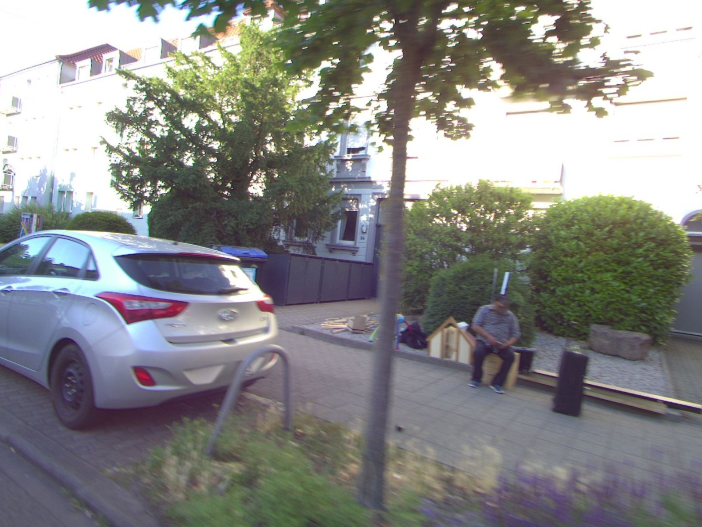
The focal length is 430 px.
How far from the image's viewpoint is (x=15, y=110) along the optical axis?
33.2 m

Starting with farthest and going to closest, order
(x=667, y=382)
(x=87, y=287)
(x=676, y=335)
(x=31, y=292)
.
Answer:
(x=676, y=335) > (x=667, y=382) > (x=31, y=292) > (x=87, y=287)

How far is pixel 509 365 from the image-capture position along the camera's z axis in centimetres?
553

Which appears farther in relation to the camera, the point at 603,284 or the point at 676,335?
the point at 676,335

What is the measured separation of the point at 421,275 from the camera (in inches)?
364

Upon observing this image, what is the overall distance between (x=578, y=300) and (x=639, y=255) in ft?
4.81

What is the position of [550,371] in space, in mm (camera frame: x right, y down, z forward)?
(3116, 1622, 6571)

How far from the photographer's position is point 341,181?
56.2 ft

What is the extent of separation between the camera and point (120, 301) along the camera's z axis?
3.31 meters

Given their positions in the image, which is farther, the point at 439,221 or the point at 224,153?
the point at 224,153

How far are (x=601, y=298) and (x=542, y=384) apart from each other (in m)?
2.26

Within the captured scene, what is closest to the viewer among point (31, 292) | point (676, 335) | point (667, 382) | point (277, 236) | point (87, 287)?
point (87, 287)

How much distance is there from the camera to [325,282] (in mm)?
13101

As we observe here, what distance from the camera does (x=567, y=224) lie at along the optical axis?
977 centimetres

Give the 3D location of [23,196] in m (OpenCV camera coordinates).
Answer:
(-23.41, -4.63, 32.41)

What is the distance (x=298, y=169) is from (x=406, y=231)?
31.7 feet

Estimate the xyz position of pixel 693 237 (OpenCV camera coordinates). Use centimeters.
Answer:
(876, -64, 1066)

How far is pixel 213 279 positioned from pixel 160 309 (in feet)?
1.94

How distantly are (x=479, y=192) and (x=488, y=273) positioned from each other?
265 cm

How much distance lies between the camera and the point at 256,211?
445 inches

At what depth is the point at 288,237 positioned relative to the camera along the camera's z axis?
15.2 m

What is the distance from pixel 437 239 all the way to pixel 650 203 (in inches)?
203

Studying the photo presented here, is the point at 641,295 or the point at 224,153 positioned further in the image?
the point at 224,153
